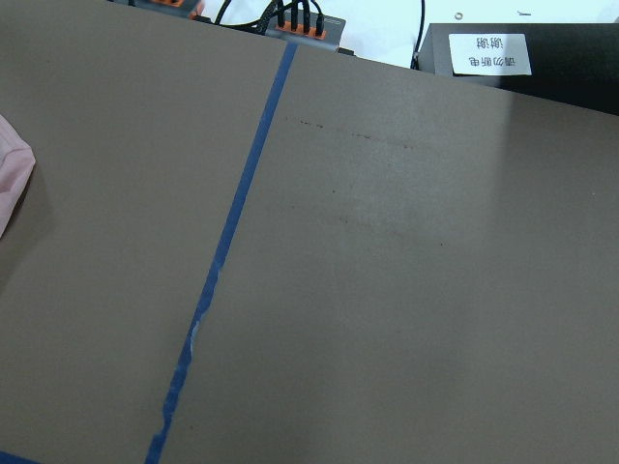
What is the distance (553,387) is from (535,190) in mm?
161

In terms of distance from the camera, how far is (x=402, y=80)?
41.4cm

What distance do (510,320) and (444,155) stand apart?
0.15m

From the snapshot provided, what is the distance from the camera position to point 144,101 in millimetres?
408

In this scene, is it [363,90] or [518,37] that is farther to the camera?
[518,37]

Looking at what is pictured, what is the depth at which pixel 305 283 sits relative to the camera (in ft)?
1.19

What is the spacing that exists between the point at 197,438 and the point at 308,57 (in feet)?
1.11

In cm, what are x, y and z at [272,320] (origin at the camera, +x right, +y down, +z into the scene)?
(-3.1, 7.2, 35.6)

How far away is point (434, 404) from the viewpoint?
340mm

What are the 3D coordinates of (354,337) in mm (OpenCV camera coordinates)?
(34, 85, 353)

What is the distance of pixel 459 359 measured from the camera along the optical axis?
1.145 feet

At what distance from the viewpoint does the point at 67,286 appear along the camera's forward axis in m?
0.36

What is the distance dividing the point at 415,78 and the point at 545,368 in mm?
271

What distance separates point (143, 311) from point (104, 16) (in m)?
0.29

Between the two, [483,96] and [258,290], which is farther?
[483,96]

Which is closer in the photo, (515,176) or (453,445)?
(453,445)

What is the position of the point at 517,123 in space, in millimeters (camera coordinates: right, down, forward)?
(187, -97, 403)

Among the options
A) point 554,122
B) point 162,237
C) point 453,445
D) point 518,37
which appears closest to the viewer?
point 453,445

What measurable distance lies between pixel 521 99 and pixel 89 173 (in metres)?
0.39

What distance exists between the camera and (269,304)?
359 millimetres

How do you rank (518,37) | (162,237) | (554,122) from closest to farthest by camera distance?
1. (162,237)
2. (554,122)
3. (518,37)

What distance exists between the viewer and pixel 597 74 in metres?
0.45

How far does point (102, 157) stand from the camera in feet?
1.29
